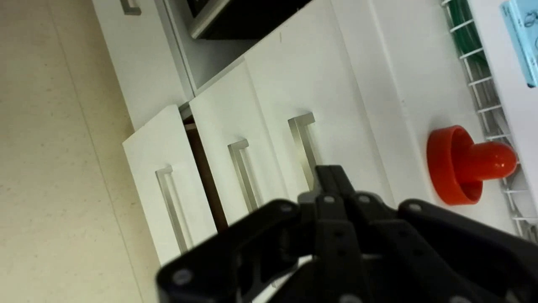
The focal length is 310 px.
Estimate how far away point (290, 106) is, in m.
0.40
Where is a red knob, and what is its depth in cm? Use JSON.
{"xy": [465, 163], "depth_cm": 27.6}
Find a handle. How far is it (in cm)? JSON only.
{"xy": [240, 145], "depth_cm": 51.3}
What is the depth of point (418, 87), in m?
0.30
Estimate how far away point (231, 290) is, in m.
0.09
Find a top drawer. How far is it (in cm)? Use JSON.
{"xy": [146, 57], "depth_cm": 71.4}
